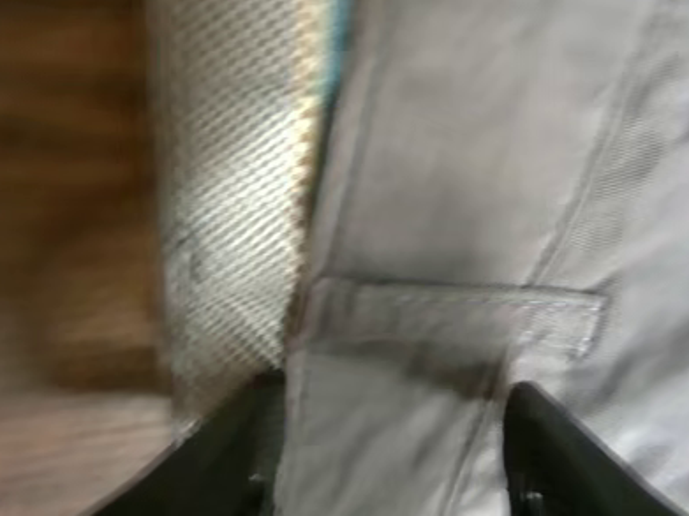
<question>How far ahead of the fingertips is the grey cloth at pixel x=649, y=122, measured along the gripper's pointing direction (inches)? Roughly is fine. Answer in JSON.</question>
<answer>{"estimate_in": 1}</answer>
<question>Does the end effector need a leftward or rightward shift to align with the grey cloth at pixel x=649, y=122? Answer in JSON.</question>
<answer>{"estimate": "right"}</answer>
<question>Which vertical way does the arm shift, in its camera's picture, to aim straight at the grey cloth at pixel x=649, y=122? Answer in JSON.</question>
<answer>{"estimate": "up"}</answer>
